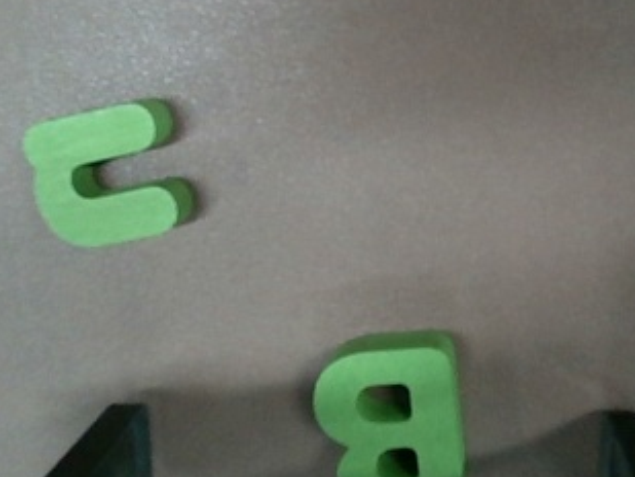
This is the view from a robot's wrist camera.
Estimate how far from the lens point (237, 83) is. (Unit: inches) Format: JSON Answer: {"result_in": 5.5}
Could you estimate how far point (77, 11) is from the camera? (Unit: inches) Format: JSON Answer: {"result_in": 5.6}
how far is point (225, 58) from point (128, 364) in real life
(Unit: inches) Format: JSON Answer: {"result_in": 2.4}
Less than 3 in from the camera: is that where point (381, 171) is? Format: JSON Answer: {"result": false}
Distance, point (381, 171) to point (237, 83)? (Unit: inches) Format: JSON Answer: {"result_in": 1.2}
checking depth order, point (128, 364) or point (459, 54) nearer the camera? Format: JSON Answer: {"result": "point (459, 54)"}
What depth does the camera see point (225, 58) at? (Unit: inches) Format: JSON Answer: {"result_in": 5.5}
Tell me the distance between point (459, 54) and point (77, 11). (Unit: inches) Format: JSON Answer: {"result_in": 2.7}
